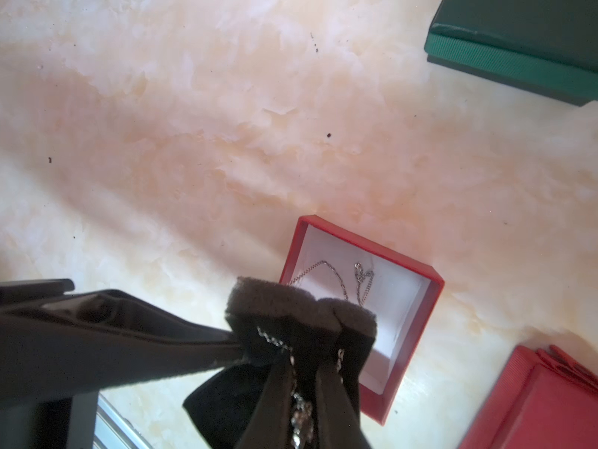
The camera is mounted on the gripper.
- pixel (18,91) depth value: 0.27m
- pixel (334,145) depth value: 0.17m
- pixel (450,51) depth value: 0.13m
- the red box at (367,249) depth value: 0.15m
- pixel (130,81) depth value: 0.22m
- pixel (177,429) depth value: 0.22m
